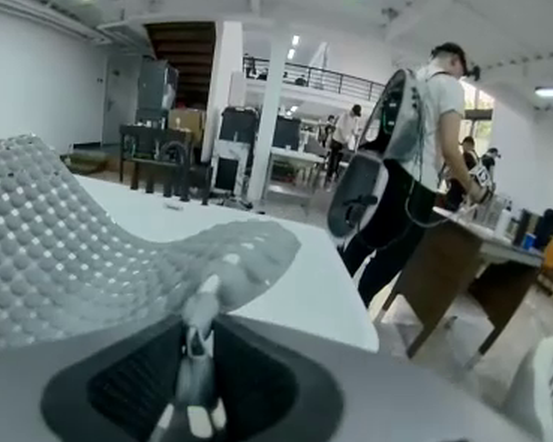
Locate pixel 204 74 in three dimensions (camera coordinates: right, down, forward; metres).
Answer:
(-1.203, -2.777, 3.607)

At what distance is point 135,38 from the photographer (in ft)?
9.079

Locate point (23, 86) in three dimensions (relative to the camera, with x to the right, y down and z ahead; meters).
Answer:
(-3.386, -1.918, 1.529)

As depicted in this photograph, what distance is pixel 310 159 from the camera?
301.3 cm

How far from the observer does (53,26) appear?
60.28 inches

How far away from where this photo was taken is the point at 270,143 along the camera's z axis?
118.46 inches

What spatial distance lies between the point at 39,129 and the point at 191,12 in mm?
2978

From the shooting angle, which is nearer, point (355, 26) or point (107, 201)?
point (107, 201)

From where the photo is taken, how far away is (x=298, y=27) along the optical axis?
2529 mm

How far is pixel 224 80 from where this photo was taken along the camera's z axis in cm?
328.4

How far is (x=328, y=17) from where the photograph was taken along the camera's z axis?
2.476 metres

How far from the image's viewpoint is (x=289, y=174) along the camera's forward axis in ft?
12.078

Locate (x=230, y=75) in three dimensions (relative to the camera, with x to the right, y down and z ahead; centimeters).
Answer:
(-71.8, -268.5, 366.3)

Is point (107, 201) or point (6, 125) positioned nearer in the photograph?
point (107, 201)

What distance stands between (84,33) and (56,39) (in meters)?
0.502

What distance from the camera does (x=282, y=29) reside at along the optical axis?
249.2 cm

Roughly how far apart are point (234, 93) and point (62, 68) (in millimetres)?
3273

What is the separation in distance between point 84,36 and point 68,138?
1.913m

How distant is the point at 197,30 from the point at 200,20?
1.525 feet

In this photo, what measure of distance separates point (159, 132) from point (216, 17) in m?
1.830
